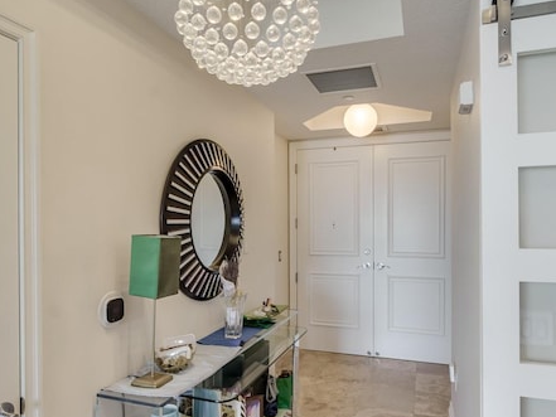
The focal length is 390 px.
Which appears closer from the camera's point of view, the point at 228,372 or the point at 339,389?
the point at 228,372

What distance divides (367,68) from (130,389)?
2212 millimetres

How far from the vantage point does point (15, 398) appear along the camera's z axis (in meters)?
1.24

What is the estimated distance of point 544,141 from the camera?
1.34 meters

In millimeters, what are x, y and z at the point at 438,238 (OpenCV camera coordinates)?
(1662, 317, 3958)

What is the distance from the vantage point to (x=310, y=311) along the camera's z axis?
4.47m

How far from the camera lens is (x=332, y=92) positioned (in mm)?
2910

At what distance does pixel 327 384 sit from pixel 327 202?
1.94 metres

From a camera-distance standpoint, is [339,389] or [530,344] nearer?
[530,344]

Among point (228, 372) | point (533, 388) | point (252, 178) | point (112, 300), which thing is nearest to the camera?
point (533, 388)

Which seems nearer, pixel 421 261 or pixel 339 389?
pixel 339 389

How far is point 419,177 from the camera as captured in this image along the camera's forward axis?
13.3ft

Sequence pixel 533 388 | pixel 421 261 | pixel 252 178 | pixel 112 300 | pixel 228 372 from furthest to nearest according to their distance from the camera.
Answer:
pixel 421 261 → pixel 252 178 → pixel 228 372 → pixel 112 300 → pixel 533 388

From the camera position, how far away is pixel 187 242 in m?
2.09

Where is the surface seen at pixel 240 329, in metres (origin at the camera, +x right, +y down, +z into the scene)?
(-0.21, 0.70, 2.21)

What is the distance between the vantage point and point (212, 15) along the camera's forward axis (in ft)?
4.28

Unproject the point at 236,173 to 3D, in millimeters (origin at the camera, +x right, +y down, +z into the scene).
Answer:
(-283, -240, 2684)

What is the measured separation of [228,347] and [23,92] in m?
1.46

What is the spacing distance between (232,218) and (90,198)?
1166mm

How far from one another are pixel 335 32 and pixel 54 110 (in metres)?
1.49

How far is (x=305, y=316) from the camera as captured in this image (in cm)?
449

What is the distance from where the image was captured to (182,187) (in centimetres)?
207

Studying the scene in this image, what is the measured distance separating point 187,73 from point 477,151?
154 centimetres
